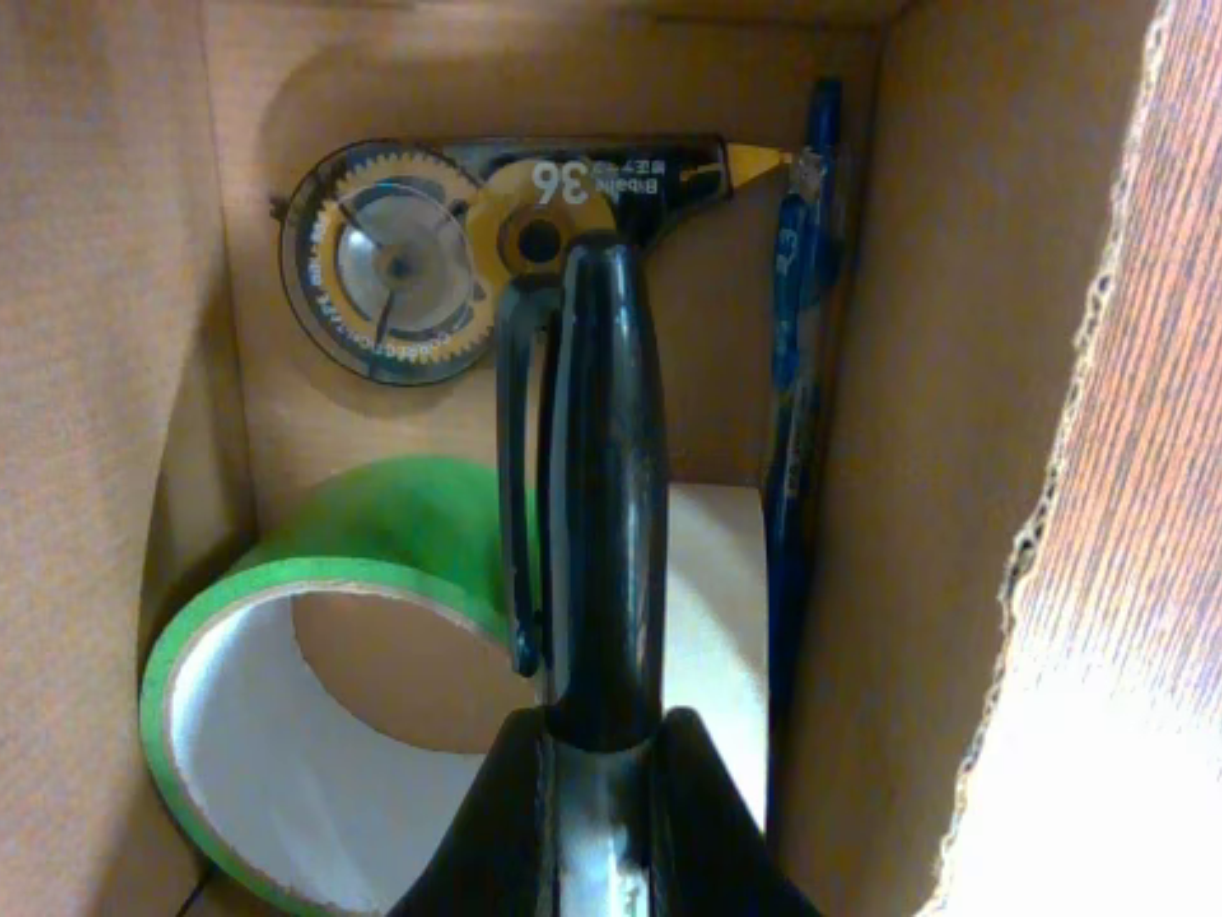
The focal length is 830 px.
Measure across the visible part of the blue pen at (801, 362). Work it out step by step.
Physical span ≈ 13.1 cm
Opposite edges: (786, 714), (814, 91)
Span in the image = √((814 − 786)² + (714 − 91)²) = 624 px
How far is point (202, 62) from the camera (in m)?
0.162
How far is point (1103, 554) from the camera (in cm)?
17.9
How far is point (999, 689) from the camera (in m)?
0.080
